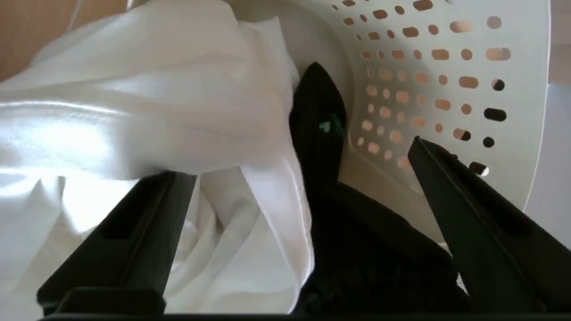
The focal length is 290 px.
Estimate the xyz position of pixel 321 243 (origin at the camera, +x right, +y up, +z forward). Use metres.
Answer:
(0.037, -0.082, 0.289)

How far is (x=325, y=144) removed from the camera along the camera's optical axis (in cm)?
50.4

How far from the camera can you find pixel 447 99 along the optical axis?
0.383 meters

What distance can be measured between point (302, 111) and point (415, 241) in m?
0.262

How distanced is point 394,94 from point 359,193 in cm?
18.1

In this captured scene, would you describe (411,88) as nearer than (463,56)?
No

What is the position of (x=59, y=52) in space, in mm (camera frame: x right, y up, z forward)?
(-107, 53, 137)

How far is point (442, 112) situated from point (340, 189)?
17.7 cm

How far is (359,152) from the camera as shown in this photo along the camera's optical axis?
1.703ft

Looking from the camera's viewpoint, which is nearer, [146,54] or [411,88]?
[146,54]

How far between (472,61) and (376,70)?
6.13 inches

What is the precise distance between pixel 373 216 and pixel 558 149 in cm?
53.5

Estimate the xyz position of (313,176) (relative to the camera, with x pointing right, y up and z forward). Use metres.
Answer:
(0.048, -0.023, 0.472)

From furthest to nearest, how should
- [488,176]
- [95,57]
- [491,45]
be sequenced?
[488,176]
[491,45]
[95,57]

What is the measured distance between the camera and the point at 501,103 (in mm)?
327

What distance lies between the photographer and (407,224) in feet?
1.113

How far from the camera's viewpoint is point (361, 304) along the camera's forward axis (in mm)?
248

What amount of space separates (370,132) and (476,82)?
0.621 feet

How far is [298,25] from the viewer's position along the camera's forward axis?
0.463 metres

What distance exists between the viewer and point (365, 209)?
0.349 metres

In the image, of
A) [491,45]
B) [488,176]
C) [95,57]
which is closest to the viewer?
[95,57]

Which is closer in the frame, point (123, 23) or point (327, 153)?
point (123, 23)

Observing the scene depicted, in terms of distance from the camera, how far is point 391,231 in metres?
0.318
